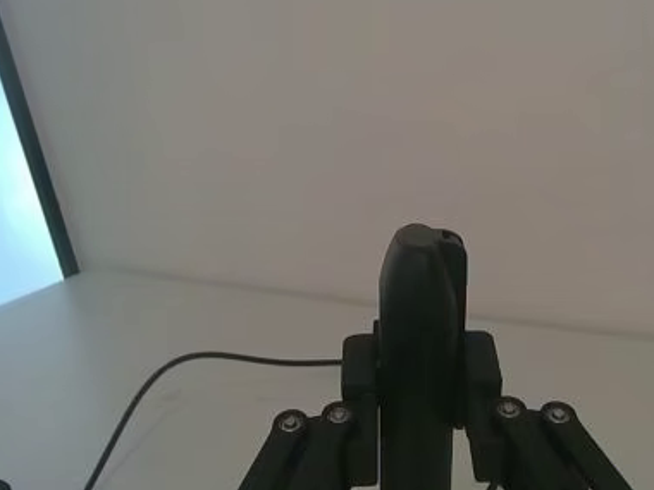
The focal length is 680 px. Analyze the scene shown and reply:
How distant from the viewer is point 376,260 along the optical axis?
2.313 feet

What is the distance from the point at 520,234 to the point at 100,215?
1.975 ft

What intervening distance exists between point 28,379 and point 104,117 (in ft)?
1.129

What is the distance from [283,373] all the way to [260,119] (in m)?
0.272

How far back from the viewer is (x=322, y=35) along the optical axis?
2.079 ft

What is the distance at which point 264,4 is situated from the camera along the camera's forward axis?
0.659m

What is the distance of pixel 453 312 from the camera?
0.154 m

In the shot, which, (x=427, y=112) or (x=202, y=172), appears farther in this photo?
(x=202, y=172)

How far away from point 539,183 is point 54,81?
645 millimetres

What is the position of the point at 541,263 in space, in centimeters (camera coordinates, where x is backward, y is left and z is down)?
(-59.7, -19.4, 1.7)

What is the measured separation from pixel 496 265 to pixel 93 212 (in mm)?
590

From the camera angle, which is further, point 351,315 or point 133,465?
point 351,315

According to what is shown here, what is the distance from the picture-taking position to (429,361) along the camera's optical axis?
15.3cm

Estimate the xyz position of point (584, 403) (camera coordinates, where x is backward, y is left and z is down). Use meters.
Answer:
(-0.493, -0.193, 0.119)

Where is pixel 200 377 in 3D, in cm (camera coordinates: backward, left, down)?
(-63.1, 11.4, 12.0)

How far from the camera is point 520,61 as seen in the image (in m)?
0.535

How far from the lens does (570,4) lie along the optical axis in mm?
496

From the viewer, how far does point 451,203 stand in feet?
2.052

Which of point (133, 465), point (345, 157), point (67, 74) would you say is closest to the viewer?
point (133, 465)

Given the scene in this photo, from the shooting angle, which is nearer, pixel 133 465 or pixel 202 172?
pixel 133 465

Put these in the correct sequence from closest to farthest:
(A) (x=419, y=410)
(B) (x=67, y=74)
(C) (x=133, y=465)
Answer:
1. (A) (x=419, y=410)
2. (C) (x=133, y=465)
3. (B) (x=67, y=74)

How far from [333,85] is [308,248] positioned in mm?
191

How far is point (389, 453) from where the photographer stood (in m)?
0.159
